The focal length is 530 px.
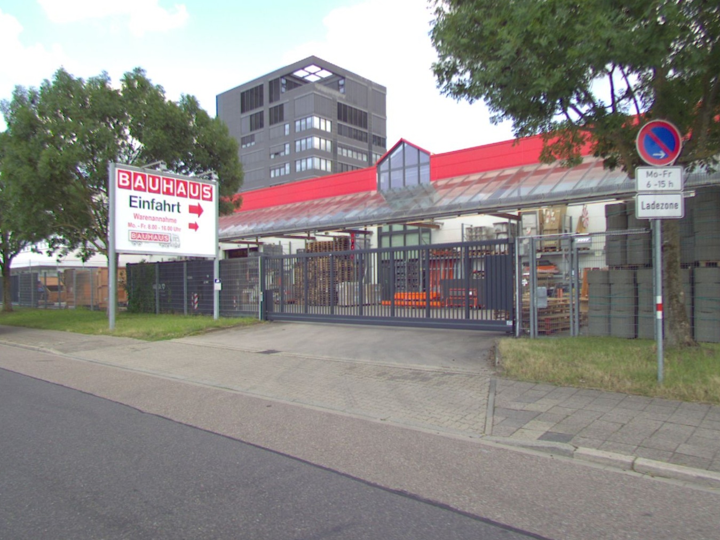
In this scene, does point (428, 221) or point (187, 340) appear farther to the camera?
point (428, 221)

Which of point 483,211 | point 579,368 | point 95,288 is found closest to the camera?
point 579,368

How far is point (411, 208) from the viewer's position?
28722mm

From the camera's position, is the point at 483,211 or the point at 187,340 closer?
the point at 187,340

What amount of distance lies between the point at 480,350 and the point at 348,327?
24.4 feet

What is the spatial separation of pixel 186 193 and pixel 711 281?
1671cm

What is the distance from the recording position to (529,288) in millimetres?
13005

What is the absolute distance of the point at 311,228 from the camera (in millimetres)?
32383

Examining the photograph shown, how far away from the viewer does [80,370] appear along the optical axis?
10.7 meters

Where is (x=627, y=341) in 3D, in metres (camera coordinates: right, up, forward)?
(5.41, -1.40, 10.78)

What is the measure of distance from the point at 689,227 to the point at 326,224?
857 inches

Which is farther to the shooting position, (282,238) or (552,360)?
(282,238)

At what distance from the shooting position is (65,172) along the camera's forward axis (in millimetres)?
18584

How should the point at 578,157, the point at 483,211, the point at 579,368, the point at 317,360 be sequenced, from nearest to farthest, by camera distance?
the point at 579,368
the point at 317,360
the point at 578,157
the point at 483,211

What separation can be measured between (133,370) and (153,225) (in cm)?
911

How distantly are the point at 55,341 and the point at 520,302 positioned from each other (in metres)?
14.3

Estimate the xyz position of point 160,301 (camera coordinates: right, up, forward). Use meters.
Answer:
(-9.33, -1.45, 24.84)

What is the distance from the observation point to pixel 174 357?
12.2 meters

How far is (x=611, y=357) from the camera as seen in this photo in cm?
865

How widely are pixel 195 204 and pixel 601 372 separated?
16.5 meters

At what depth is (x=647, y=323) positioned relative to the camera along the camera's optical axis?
11620 millimetres

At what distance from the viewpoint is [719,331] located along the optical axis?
35.0 feet

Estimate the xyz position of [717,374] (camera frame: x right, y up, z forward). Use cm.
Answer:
(482, -137, 721)
